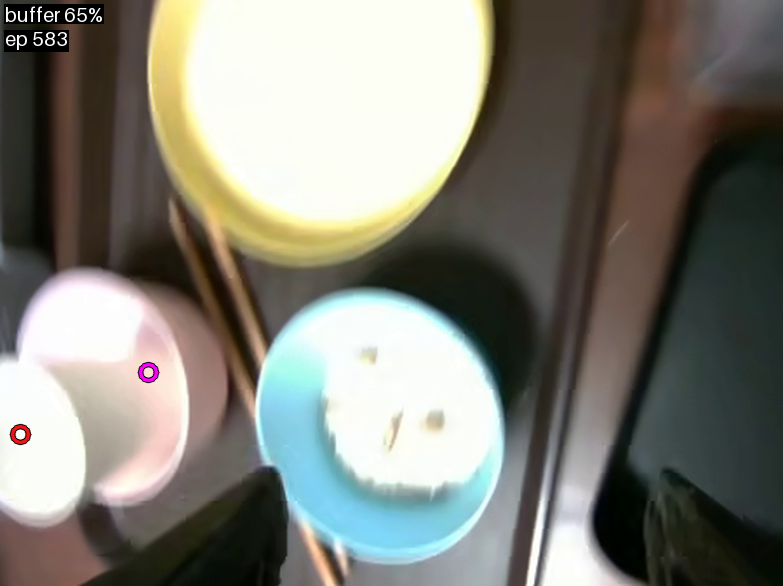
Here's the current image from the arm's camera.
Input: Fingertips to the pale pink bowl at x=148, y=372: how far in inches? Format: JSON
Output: {"value_in": 9.9}
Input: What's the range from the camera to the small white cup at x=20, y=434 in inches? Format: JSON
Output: {"value_in": 10.1}
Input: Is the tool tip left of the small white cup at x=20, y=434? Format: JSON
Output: {"value": false}
